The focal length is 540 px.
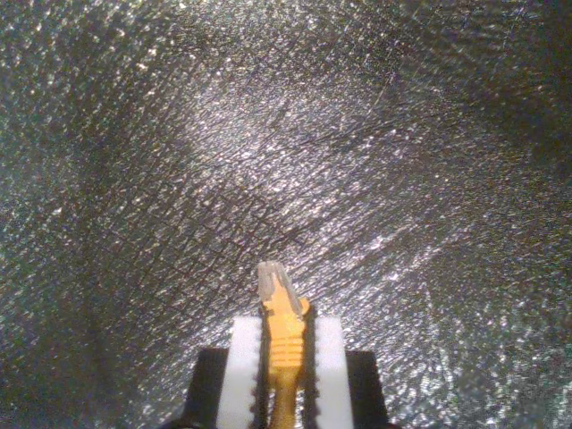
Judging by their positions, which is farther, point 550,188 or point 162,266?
point 550,188

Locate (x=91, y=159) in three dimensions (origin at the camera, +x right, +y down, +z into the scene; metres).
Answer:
(-0.102, -0.027, 0.278)

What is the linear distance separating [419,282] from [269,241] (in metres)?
0.088

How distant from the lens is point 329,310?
0.302 m

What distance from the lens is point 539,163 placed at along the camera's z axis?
0.313 m

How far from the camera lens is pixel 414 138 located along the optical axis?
302 millimetres

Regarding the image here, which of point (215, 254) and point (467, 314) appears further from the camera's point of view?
point (467, 314)

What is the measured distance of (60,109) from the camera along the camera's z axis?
0.273 metres

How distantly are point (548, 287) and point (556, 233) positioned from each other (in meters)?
0.032

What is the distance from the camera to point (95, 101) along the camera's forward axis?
0.275m

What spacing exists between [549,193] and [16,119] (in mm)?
290

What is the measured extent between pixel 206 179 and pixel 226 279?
0.180 feet

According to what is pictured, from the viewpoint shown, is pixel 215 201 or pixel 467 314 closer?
pixel 215 201

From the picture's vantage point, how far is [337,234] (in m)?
0.300

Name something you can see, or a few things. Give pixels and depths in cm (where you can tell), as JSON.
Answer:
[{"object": "cable", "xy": [284, 344]}, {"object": "black textured mat", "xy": [375, 178], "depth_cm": 30.1}]

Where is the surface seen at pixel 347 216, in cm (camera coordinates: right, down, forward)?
(3.0, 0.2, 30.0)

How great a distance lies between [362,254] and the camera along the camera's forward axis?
0.993 feet

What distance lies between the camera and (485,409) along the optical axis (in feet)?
1.059
